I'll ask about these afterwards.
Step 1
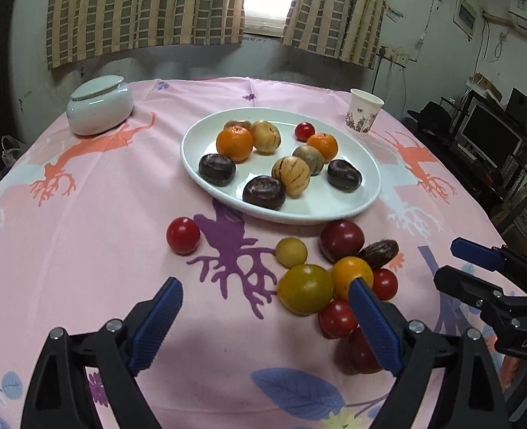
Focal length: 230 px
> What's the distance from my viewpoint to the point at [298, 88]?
around 54.6 centimeters
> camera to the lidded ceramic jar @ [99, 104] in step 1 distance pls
around 27.2 centimeters
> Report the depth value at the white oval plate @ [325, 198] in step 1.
around 25.5 centimeters
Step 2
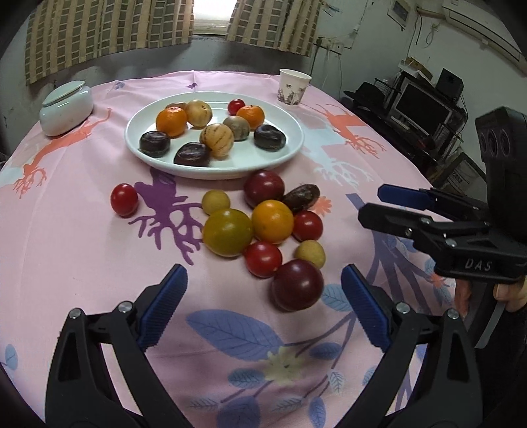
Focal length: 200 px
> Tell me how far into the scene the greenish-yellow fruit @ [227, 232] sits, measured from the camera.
around 14.8 centimeters
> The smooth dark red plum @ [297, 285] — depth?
around 12.7 centimeters
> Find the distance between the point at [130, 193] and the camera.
around 15.9 centimeters
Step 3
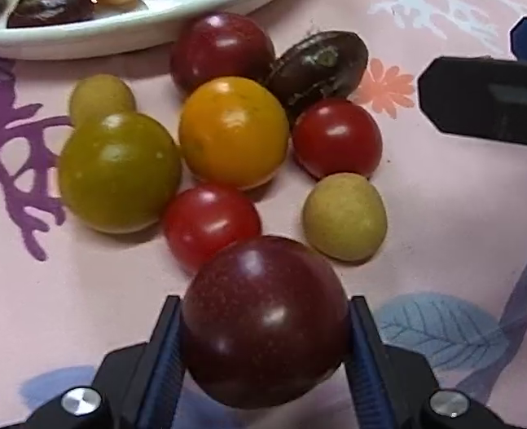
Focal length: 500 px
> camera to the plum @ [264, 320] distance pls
around 9.8 centimeters
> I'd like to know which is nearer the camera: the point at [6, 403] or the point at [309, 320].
the point at [309, 320]
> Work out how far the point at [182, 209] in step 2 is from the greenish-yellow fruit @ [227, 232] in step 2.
around 6.6 centimeters
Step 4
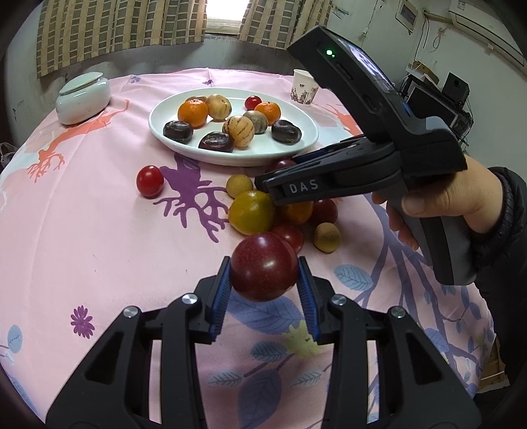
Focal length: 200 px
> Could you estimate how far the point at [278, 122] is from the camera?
around 28.2 centimeters
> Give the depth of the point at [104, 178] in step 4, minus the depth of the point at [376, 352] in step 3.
8.9 centimeters
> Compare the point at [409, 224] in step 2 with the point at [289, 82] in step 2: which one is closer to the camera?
the point at [409, 224] in step 2
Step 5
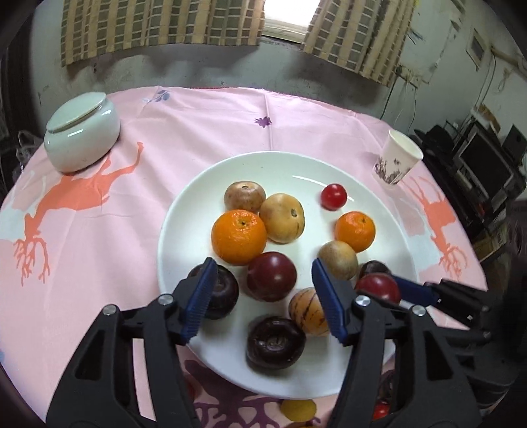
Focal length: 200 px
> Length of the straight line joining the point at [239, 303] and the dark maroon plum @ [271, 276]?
around 4.3 centimeters
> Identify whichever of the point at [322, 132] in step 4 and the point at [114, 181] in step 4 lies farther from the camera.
the point at [322, 132] in step 4
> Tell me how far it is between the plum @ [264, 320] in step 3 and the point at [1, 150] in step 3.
around 14.0 centimeters
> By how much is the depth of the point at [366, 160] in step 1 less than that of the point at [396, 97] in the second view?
88.3 centimeters
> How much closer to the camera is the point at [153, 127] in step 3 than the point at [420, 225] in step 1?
10.8 centimeters
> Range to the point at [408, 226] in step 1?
around 25.3 centimeters
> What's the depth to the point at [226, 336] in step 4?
around 12.1 centimeters
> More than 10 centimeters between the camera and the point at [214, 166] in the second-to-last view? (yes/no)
yes
